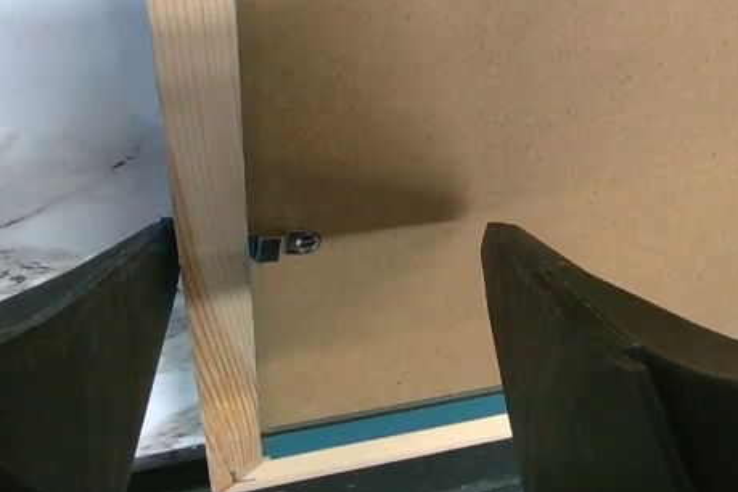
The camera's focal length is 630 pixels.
| lateral correction for the backing sheet @ 536,8 (cm) | right 4.5 |
| fingertip-to-small metal clip @ 282,243 distance (cm) | 1.5 |
| forward gap from fingertips along the gripper's pointing direction to the backing sheet @ 536,8 (cm) | 3.4 |
